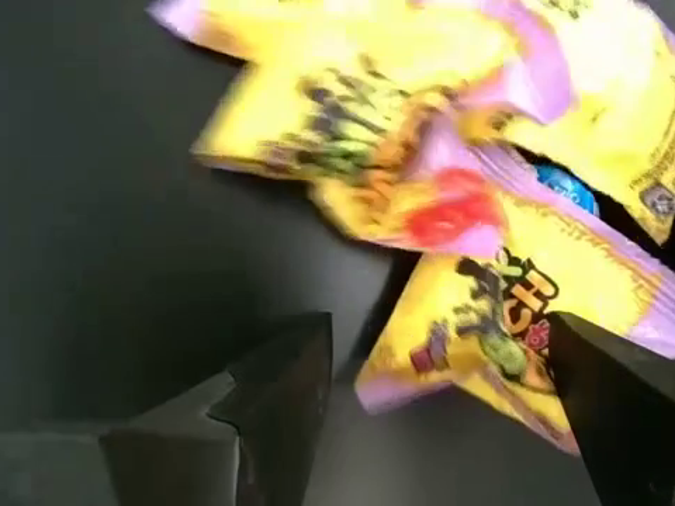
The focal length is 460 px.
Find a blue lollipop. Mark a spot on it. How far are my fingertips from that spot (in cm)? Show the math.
Where the fingertips would meet: pixel (441, 332), depth ~ 10.9 cm
Blue lollipop: pixel (558, 186), depth ~ 11.7 cm
Forward = object depth - fingertip depth = 11.7 - 10.9 = 0.8 cm
Right of the fingertips ~ 3.1 cm
Down from the fingertips ~ -3.6 cm
Total distance = sqrt(forward**2 + right**2 + down**2) = sqrt(0.8**2 + 3.1**2 + (-3.6)**2) = 4.8 cm
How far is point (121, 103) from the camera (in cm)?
10.6
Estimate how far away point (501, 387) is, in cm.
10.3
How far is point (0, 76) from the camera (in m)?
0.099
